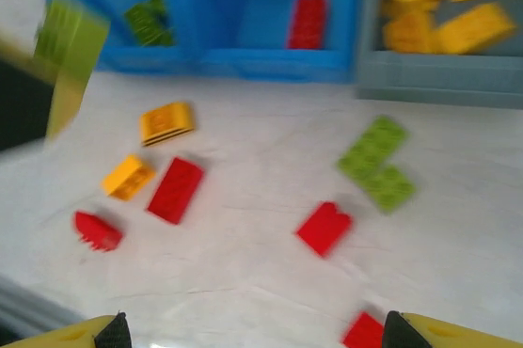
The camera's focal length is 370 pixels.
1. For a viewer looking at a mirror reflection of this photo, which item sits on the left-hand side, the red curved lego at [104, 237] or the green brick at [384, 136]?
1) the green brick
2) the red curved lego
1)
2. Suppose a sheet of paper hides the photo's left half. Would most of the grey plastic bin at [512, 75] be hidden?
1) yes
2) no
2)
